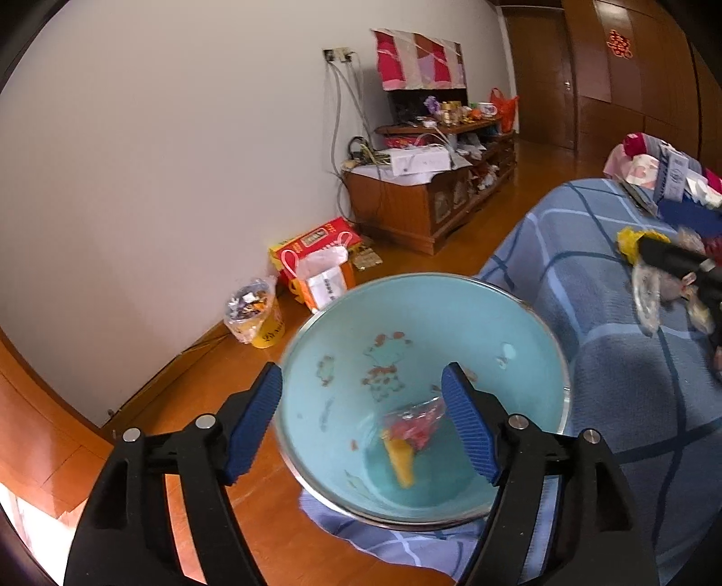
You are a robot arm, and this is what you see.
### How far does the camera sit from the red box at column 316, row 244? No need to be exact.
Close to 112 cm.

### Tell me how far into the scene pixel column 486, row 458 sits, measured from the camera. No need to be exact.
Estimated at 6 cm.

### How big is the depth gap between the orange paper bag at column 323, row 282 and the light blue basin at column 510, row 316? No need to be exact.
Looks like 72 cm.

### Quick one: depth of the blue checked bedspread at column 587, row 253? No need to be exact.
Roughly 22 cm from the viewpoint.

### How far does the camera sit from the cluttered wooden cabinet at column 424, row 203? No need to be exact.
About 113 cm from the camera.

